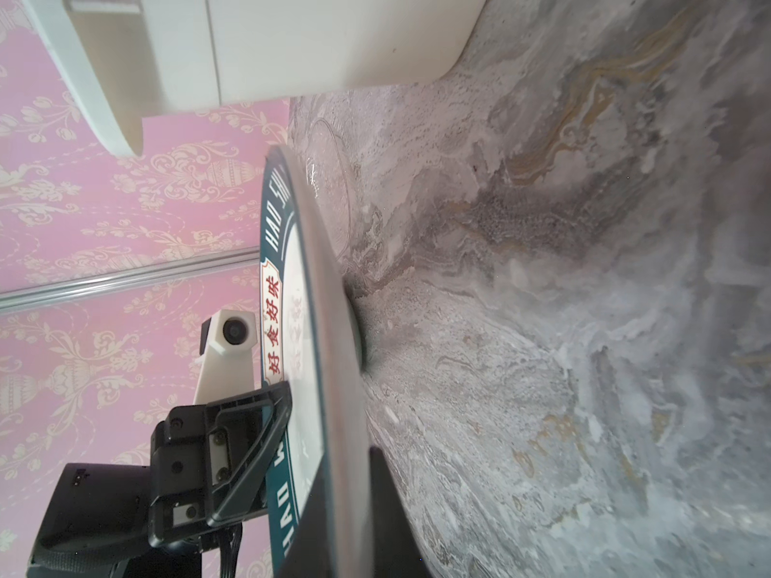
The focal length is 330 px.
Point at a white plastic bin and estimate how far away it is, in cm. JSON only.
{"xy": [146, 57], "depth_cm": 11.8}
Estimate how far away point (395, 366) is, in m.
0.346
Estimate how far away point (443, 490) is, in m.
0.299
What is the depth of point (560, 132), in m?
0.139
